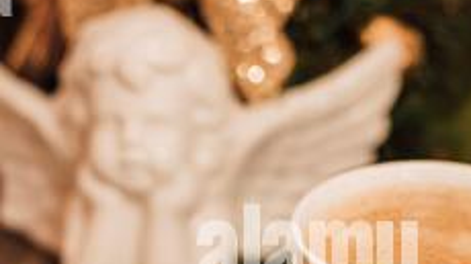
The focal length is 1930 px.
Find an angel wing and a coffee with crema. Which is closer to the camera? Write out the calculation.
Angel wing: at (314, 132), depth ≈ 65.4 cm
Coffee with crema: at (441, 234), depth ≈ 56.4 cm
Compare the depths: 56.4 < 65.4
Closer: coffee with crema
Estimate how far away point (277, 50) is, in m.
0.65
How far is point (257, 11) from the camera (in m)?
0.65
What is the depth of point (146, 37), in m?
0.62
